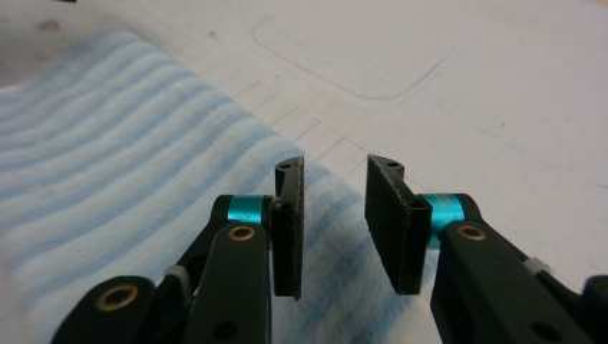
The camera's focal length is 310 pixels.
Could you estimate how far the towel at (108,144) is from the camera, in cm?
18.7 cm from the camera.
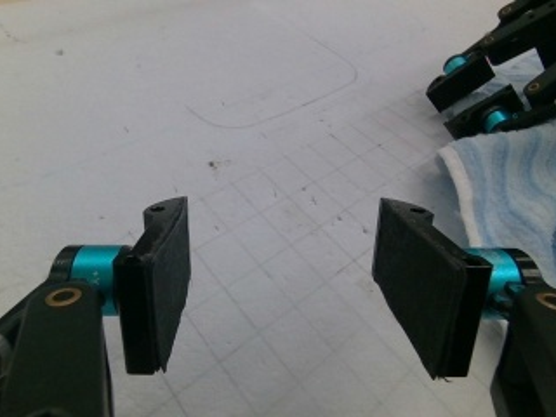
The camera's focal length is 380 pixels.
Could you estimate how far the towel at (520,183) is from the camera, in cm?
20.0 cm from the camera.
